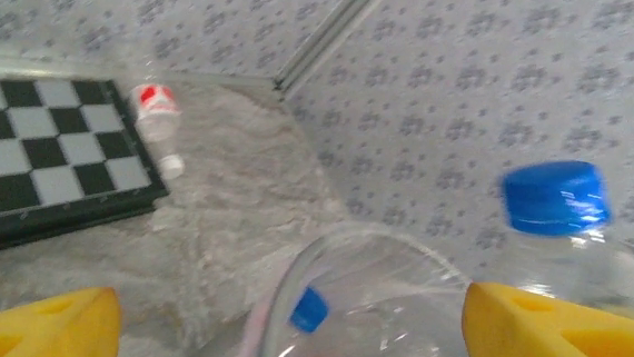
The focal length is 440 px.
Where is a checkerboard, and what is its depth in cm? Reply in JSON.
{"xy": [29, 160], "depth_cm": 43.7}
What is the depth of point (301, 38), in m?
0.871
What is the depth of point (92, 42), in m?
0.617
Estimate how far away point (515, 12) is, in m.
0.662
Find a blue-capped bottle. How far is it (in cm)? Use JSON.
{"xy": [568, 232], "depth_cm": 14.4}
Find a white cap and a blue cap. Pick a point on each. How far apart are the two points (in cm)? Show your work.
White cap: pixel (170, 164), depth ≈ 54.5 cm
Blue cap: pixel (556, 197), depth ≈ 14.1 cm
Offset across the image ≈ 23.0 cm
Depth offset = 54.5 − 14.1 = 40.4 cm
Straight-line distance = √(offset across the image² + depth offset²) = √(23.0² + 40.4²) = 46.5 cm
